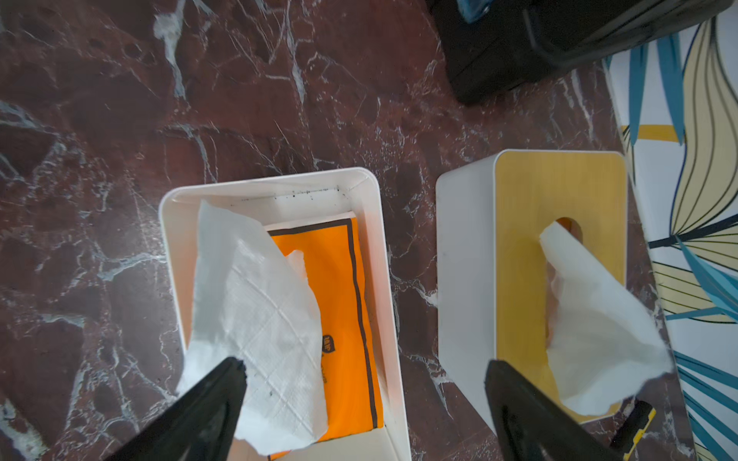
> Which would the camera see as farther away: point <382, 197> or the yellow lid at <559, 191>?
point <382, 197>
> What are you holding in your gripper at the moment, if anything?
My gripper doesn't appear to be holding anything.
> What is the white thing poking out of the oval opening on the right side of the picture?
A tissue
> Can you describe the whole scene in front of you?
I'm looking down at a dark reddish-brown marbled surface with pale veins. On it are an open white container holding an orange packet and a white tissue, and a white box with a yellow top that has a tissue sticking out. A black object sits near the top, and a patterned fabric with leaf shapes is on the right.
